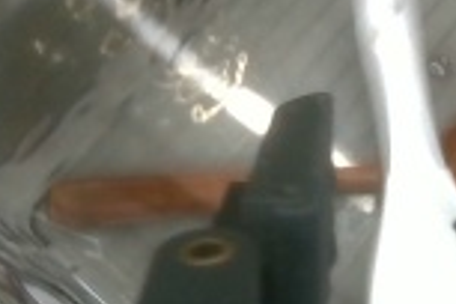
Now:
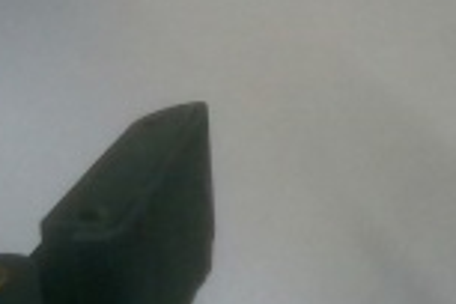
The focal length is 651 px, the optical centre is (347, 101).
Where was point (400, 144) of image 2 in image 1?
out of view
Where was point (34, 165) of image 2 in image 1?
out of view
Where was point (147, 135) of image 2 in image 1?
on the gripper
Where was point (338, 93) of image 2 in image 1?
out of view
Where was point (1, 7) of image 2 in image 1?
out of view
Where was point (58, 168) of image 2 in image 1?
out of view
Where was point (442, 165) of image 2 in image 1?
out of view
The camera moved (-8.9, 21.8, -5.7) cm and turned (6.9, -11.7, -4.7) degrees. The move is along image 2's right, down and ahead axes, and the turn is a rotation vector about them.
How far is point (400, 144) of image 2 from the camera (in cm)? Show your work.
In image 1: out of view, so can't triangulate
Depth ≈ 19.0 cm
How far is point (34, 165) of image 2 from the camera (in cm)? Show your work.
In image 1: out of view, so can't triangulate
Depth ≈ 20.1 cm
